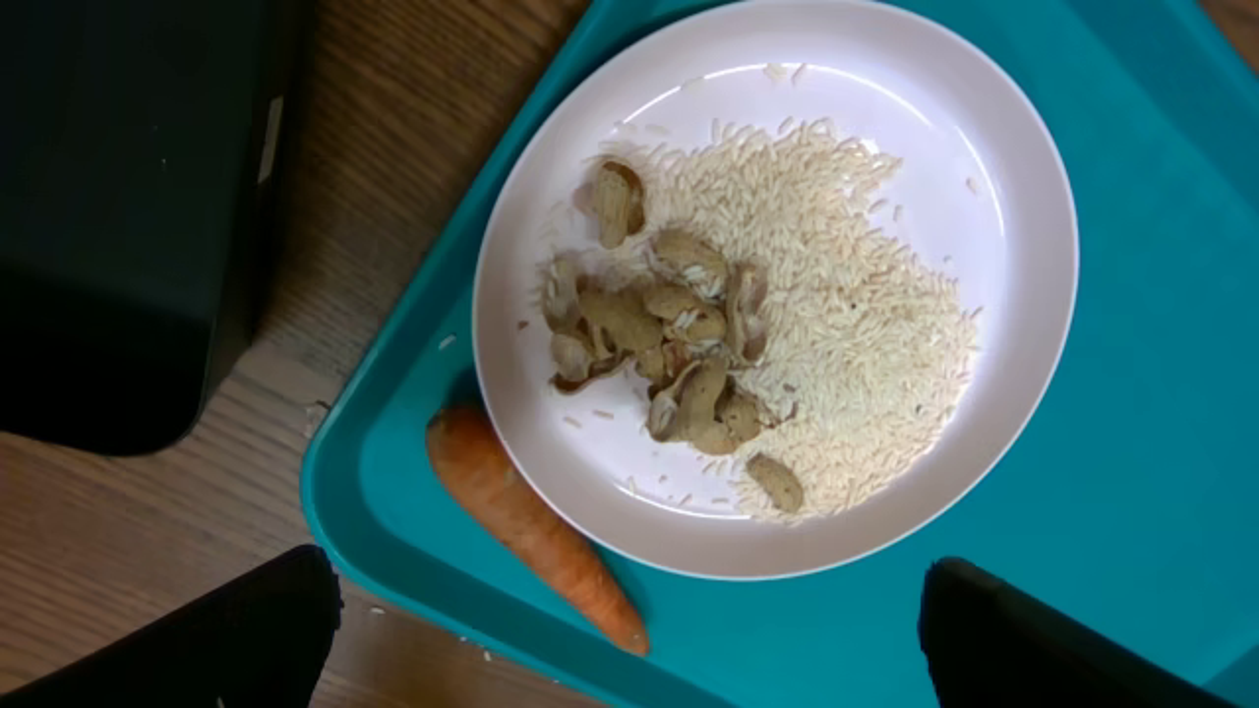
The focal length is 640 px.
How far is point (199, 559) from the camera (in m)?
0.238
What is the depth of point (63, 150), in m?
0.181
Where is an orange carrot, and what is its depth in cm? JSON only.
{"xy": [475, 469], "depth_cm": 19.9}
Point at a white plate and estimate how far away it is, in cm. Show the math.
Pixel: (911, 91)
Opposite edges: (477, 291), (1075, 291)
Span in pixels = 1075 - 477 = 598 px
True span ≈ 18.3 cm
Depth = focal length × true span / span in pixels = 640 × 18.3 / 598 = 19.6 cm
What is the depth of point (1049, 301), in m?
0.202
